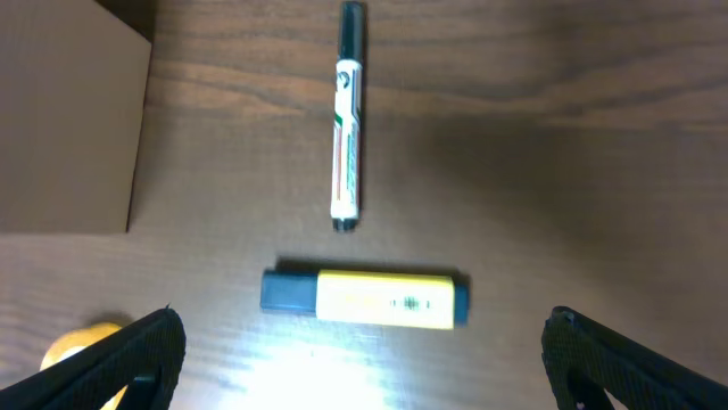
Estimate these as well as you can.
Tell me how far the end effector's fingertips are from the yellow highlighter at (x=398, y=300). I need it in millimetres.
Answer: 110 mm
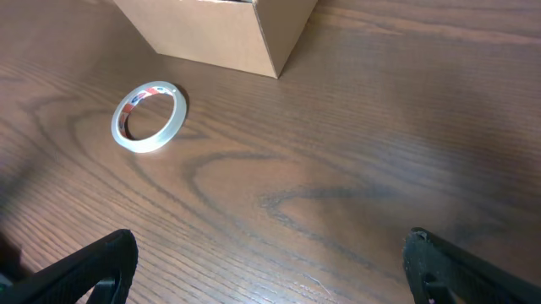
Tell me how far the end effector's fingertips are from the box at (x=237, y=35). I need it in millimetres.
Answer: 238 mm
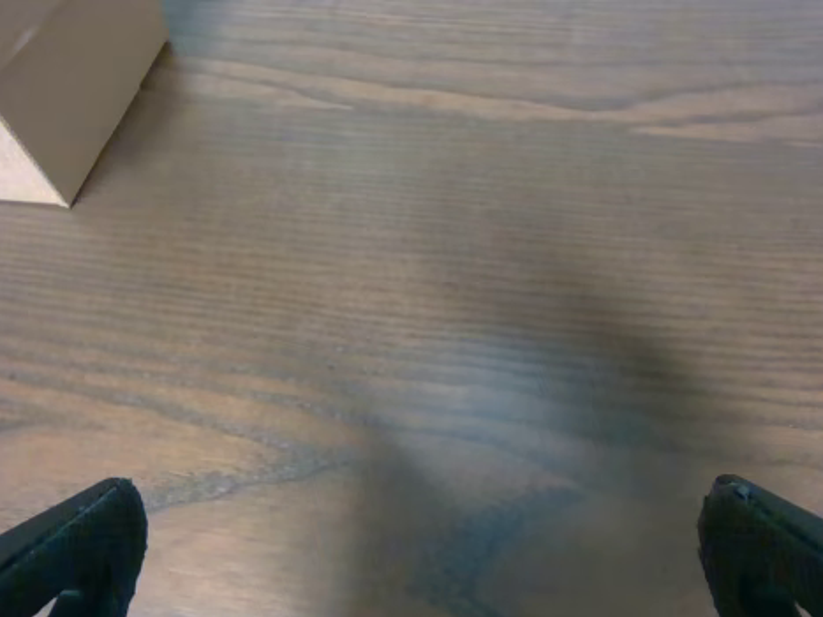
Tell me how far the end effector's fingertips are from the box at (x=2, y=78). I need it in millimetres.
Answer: 231 mm
